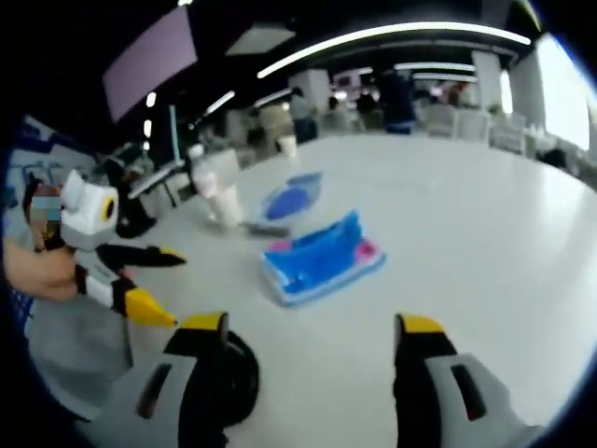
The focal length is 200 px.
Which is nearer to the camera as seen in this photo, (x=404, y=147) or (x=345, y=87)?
(x=404, y=147)

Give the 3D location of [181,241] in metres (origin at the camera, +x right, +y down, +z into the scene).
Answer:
(-0.292, 0.031, 0.391)

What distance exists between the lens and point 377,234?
26.7cm

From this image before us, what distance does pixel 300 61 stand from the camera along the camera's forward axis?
12.189 ft

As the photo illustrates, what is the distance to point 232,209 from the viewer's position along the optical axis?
357mm

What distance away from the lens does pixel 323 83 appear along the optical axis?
166.56 inches

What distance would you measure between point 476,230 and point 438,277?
122mm

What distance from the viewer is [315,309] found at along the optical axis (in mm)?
190

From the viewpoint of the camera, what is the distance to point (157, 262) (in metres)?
0.218

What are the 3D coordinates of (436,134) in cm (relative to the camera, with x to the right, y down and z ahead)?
(182.1, -132.3, 216.5)

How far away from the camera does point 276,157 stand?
0.892 m

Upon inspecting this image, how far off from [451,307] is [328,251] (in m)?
0.154

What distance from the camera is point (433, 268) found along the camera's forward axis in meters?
0.192

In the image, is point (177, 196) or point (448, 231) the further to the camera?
point (177, 196)

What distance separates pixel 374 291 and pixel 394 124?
2125 mm

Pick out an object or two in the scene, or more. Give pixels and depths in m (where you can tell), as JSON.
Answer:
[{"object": "tissue pack", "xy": [318, 260], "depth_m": 0.231}, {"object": "disc packet", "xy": [289, 200], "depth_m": 0.393}, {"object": "cable", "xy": [244, 378]}]

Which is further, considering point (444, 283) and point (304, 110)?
point (304, 110)

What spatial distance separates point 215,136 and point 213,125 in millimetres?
324
